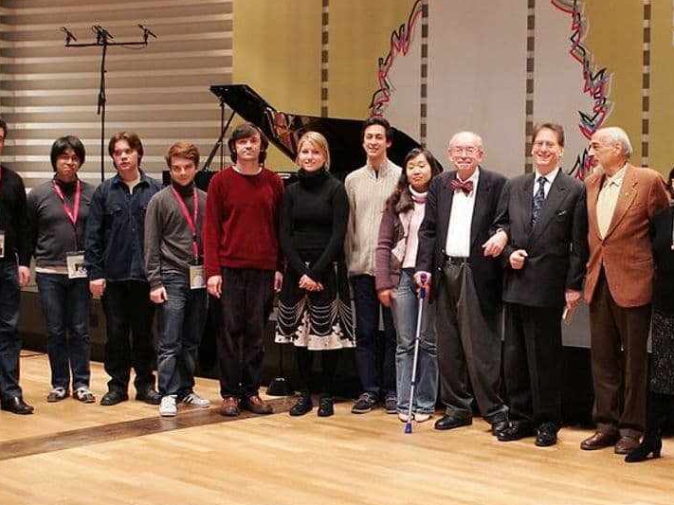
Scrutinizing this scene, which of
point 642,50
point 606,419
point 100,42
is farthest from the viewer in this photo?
point 100,42

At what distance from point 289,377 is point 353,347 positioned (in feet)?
2.99

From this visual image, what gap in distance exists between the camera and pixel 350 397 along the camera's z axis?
22.9 ft

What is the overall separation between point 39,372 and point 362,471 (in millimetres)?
3628

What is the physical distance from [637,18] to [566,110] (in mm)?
879

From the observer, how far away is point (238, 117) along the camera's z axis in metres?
11.0

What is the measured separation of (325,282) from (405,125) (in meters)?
4.00

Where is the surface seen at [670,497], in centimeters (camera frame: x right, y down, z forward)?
(133, 98, 454)

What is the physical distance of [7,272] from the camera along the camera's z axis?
6445 millimetres

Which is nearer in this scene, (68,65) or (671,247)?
(671,247)

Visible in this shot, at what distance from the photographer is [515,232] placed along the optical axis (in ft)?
18.4

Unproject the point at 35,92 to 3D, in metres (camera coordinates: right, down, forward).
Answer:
(-2.96, -1.58, 11.81)

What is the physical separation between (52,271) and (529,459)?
301 cm

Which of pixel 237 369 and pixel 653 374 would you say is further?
pixel 237 369

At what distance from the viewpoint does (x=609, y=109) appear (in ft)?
28.3

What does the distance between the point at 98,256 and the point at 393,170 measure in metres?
1.76

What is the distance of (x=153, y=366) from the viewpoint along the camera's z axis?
7.15 m

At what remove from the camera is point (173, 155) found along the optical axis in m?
6.48

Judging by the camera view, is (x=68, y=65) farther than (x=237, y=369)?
Yes

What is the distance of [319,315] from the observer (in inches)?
244

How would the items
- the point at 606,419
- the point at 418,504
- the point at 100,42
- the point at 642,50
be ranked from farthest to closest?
the point at 100,42
the point at 642,50
the point at 606,419
the point at 418,504

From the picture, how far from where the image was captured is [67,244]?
676 centimetres

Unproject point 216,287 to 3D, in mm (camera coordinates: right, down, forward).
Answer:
(-637, 187, 6274)
